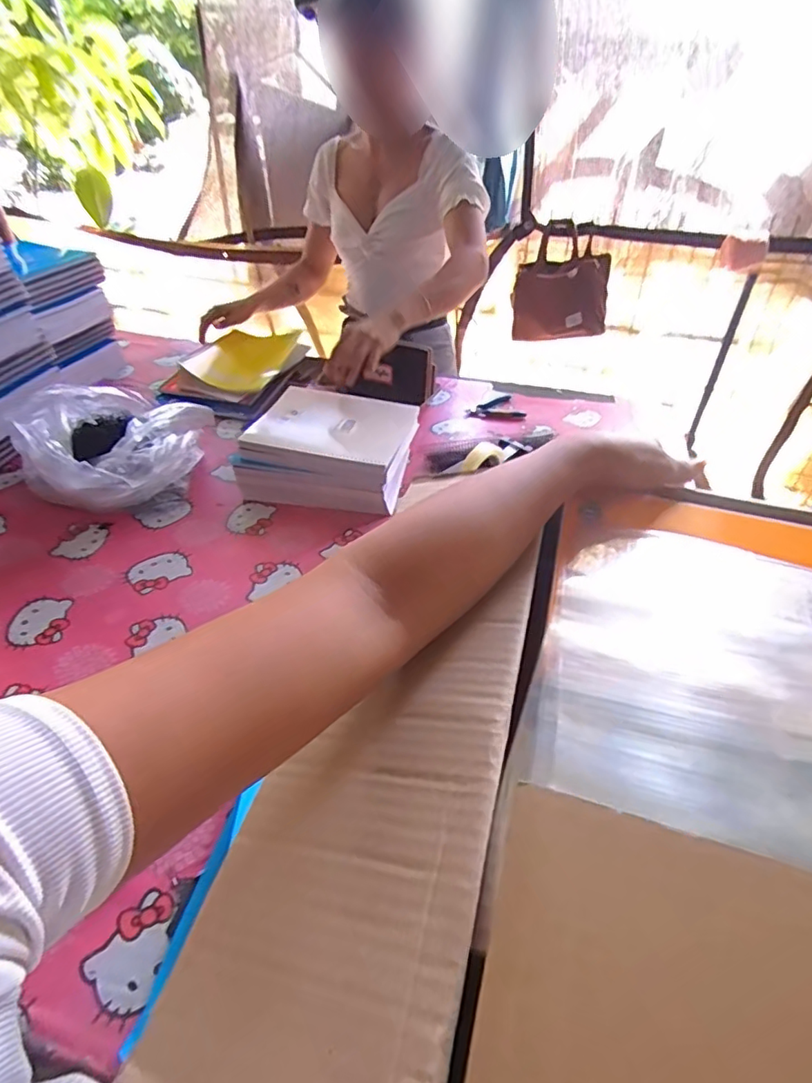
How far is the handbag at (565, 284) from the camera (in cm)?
156.6
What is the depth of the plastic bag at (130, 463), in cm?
89.8
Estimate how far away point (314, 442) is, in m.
0.91
